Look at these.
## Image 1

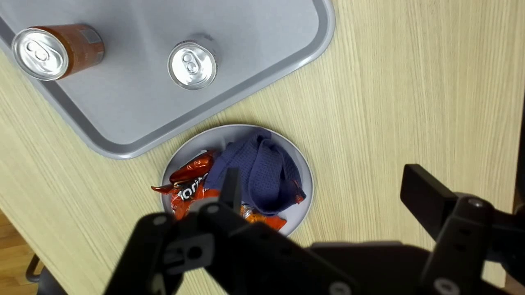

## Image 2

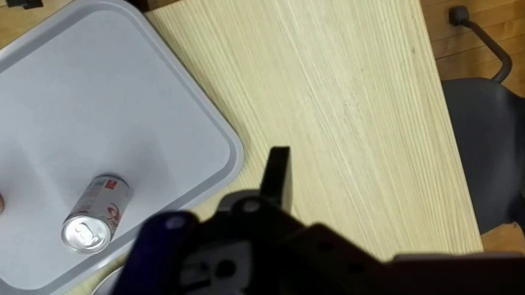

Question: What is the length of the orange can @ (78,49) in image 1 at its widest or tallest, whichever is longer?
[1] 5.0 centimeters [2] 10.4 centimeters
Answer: [2]

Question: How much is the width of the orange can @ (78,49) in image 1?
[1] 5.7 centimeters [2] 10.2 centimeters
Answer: [1]

